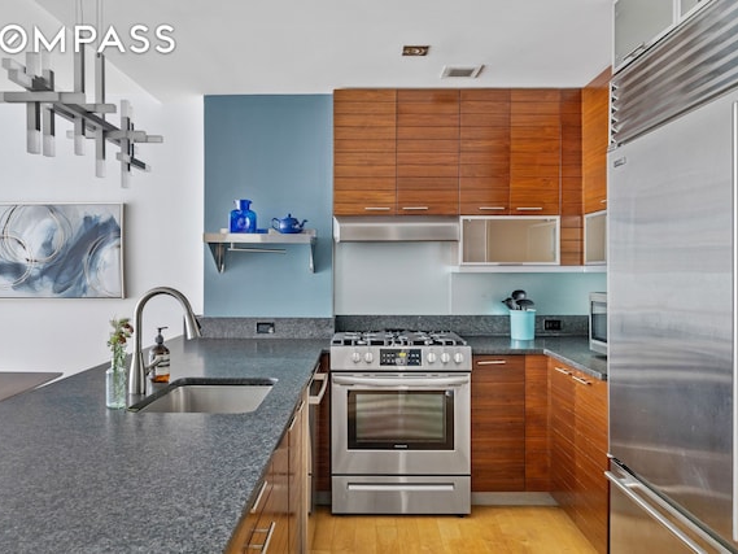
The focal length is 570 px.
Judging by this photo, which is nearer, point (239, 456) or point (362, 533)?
point (239, 456)

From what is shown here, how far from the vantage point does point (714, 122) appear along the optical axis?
1.56 m

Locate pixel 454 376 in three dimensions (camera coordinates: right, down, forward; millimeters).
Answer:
(478, 558, 3218)

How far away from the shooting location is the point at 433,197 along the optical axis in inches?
144

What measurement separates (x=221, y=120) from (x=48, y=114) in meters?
2.10

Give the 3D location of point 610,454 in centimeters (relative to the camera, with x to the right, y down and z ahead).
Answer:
(94, 69, 225)

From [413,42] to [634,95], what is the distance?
115 centimetres

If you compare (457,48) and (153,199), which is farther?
(153,199)

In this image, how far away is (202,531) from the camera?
958 millimetres

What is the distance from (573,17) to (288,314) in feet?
7.71

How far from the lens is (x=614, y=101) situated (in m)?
2.38

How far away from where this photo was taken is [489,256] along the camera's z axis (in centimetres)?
361

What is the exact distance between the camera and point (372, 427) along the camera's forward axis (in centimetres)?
323

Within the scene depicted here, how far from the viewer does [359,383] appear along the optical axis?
10.6 feet

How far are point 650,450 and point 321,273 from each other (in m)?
2.35

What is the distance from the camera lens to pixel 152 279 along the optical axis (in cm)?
396

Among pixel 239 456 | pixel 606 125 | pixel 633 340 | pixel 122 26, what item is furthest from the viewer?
pixel 606 125

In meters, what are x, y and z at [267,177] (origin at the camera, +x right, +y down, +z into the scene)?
(-0.67, -0.66, 3.77)

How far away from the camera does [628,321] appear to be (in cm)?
208

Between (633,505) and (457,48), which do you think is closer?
(633,505)

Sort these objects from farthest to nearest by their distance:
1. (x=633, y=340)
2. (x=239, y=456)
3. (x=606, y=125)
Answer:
(x=606, y=125) → (x=633, y=340) → (x=239, y=456)

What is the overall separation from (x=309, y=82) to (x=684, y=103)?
225 cm

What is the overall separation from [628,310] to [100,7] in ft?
8.10
